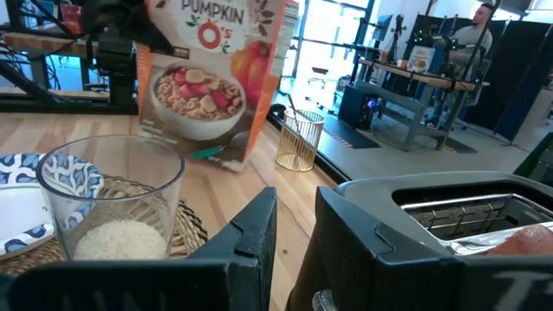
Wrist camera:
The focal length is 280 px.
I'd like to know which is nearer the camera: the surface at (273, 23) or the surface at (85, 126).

the surface at (273, 23)

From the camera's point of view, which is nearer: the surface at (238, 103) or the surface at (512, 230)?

the surface at (512, 230)

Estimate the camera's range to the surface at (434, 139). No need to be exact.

355 cm

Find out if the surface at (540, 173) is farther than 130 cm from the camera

yes

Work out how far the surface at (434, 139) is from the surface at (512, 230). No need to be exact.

386 cm

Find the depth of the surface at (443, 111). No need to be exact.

337 cm

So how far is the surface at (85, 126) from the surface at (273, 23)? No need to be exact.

43 cm

